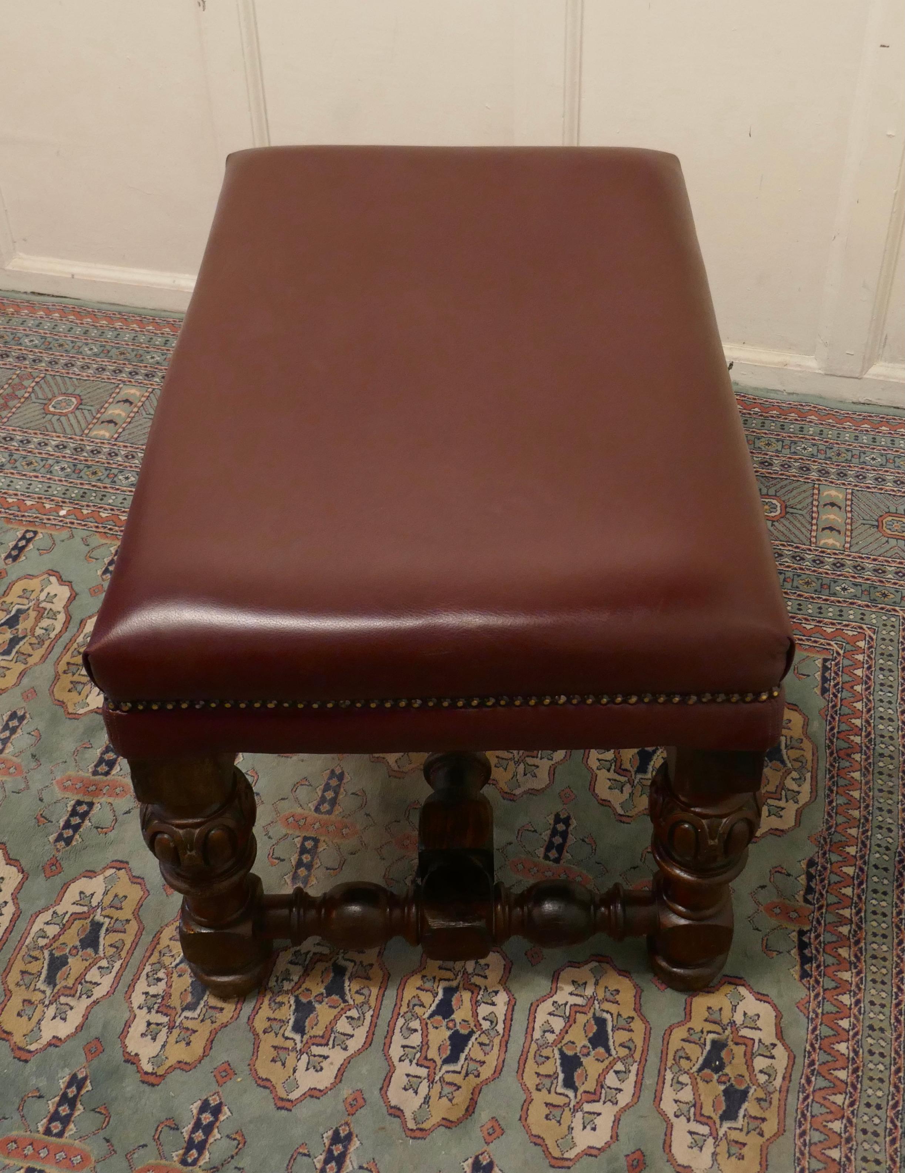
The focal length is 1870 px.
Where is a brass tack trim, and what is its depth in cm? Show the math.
Position in the image: (489, 699)
Edges: (104, 704), (776, 695)
Size in the image = √((776 − 104)² + (704 − 695)²) = 672 px
True size ≈ 44.3 cm
Distance from the camera = focal length × true size ÷ size in the image = 1870 × 44.3 ÷ 672 = 123.3 cm
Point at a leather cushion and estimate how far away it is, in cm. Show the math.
Position in the image: (444, 443)
Edges: (134, 500), (730, 397)
Size in the image = √((730 − 134)² + (500 − 397)²) = 605 px
True size ≈ 41.4 cm
Distance from the camera = focal length × true size ÷ size in the image = 1870 × 41.4 ÷ 605 = 128.0 cm
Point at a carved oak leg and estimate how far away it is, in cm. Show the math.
Position in the image: (207, 862)
Edges: (181, 759), (240, 996)
Size in the image = √((240 − 181)² + (996 − 759)²) = 244 px
True size ≈ 17.5 cm
Distance from the camera = focal length × true size ÷ size in the image = 1870 × 17.5 ÷ 244 = 134.1 cm
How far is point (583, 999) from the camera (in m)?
1.443
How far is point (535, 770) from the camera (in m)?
1.626
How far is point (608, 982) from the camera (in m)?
1.453
